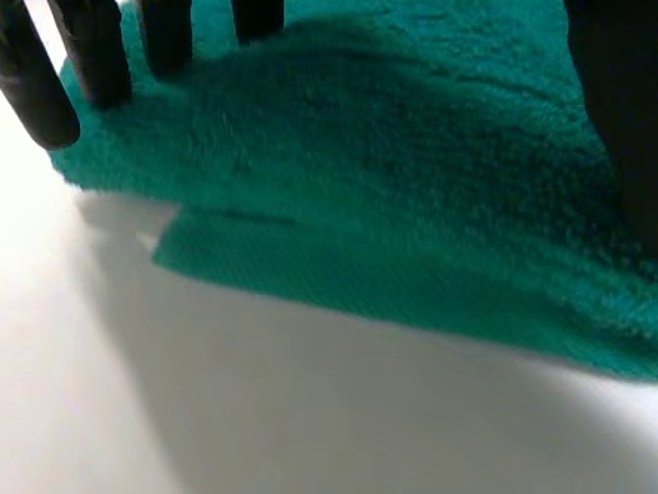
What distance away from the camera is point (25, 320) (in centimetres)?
15.9

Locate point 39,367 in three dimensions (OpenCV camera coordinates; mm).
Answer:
(-78, 32, 148)

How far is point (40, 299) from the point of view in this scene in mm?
162

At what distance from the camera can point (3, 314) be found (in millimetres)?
164

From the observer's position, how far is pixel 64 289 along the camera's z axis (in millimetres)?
162

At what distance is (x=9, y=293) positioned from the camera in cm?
16.8

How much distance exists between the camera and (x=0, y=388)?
0.146m

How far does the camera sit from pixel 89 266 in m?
0.166

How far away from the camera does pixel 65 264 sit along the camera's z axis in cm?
16.8

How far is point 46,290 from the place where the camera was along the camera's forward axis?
164 millimetres
